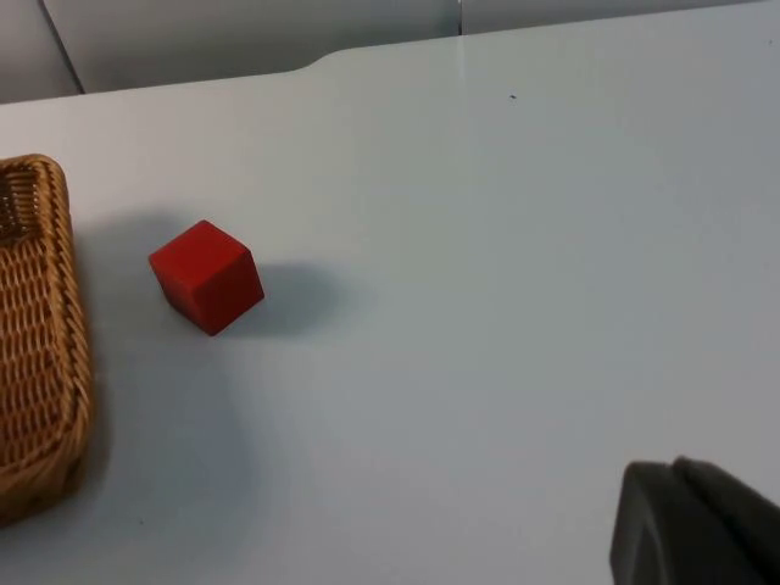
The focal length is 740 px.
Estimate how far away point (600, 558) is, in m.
0.395
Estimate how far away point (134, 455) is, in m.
0.461
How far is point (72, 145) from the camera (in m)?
0.680
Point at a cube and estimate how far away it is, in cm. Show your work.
Position in the image: (207, 276)
Opposite edges: (179, 234), (238, 318)
Size in the image = √((238 − 179)² + (318 − 234)²) = 103 px
Actual size ≈ 7.0 cm
Distance = focal length × actual size / size in the image = 740 × 7.0 / 103 = 50.3 cm
